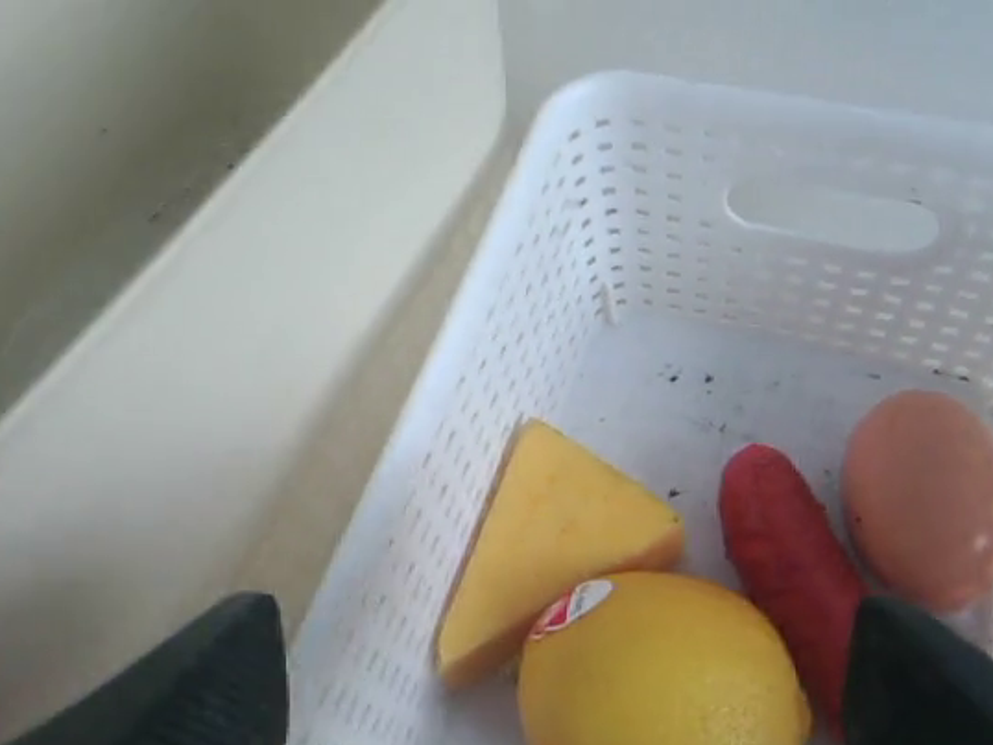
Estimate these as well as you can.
Question: Before grasping the egg, should you move the gripper right? Yes or no?
Answer: Yes.

Question: How far forward is the yellow triangular cheese wedge, measured from the fingertips along where the gripper points?
Answer: Roughly 102 mm.

Question: How far forward of the tool tip is the egg, along the tool axis?
Answer: Roughly 100 mm.

